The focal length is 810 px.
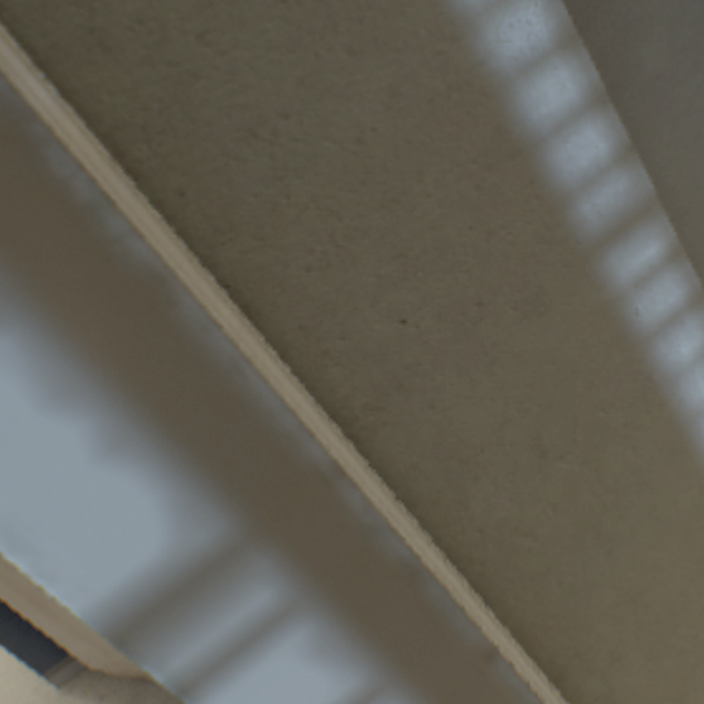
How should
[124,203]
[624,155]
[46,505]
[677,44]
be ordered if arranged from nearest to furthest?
[124,203], [46,505], [624,155], [677,44]

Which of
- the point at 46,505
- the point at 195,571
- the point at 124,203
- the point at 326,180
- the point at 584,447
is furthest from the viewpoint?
the point at 584,447

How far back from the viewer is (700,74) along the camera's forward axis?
130 centimetres

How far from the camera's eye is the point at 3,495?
46 centimetres

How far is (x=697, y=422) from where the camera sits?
0.68 meters

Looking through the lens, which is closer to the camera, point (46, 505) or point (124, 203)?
point (124, 203)

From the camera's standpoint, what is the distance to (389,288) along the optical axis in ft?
1.87

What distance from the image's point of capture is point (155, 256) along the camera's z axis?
0.42 meters

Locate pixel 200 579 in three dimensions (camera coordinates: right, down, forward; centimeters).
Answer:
(-8, 13, 50)

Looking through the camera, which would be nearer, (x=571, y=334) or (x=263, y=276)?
(x=263, y=276)

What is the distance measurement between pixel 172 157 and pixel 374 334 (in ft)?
0.59

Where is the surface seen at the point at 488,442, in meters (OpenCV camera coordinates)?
(0.11, 0.07, 0.63)

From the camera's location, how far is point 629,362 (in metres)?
0.64

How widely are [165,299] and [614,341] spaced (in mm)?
360

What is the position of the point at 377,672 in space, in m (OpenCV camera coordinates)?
(0.02, 0.21, 0.55)

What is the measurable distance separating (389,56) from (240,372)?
223 millimetres

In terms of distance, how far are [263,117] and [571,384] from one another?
1.03 feet

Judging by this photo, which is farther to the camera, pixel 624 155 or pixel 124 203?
pixel 624 155

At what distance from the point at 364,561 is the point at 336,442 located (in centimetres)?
8

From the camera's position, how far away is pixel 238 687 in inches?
21.0

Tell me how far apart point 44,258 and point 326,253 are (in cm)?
19

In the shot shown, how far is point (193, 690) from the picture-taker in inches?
20.7

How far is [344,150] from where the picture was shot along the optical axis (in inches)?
20.8
